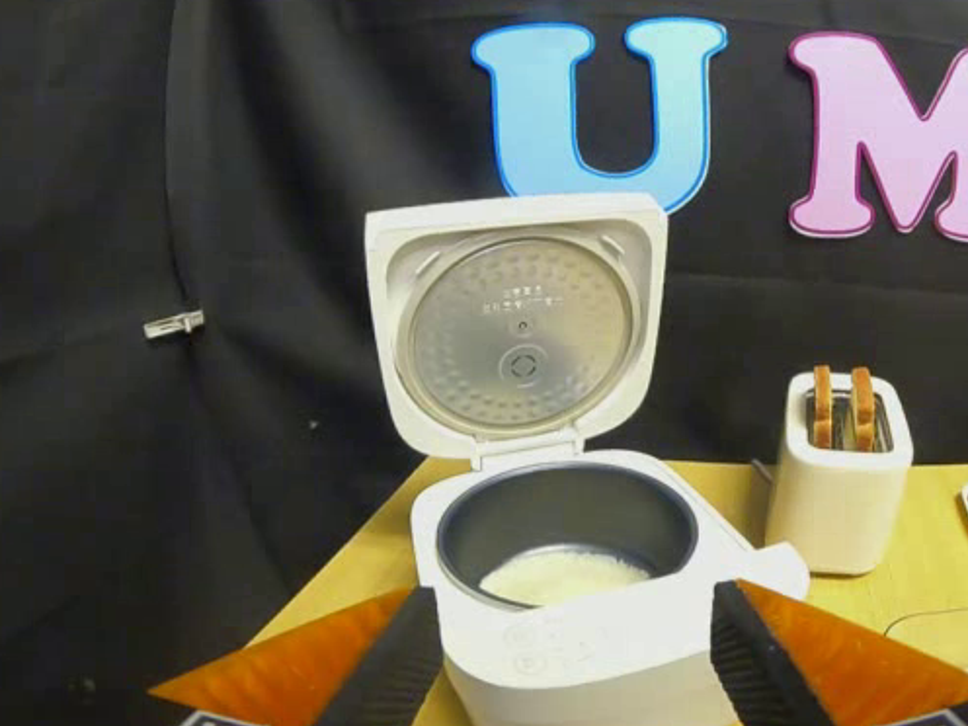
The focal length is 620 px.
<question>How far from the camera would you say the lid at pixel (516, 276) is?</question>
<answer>47.8 centimetres.</answer>
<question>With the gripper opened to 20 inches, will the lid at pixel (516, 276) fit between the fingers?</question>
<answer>Yes.</answer>
